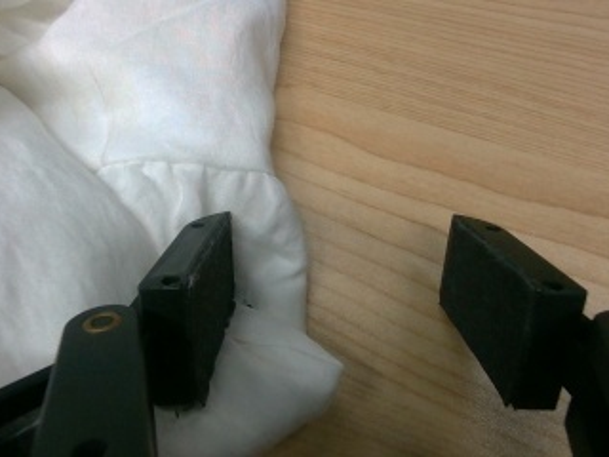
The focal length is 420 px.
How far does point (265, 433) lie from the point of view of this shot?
3.1 inches.
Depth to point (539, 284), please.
2.6 inches.
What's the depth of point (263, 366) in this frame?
3.3 inches.
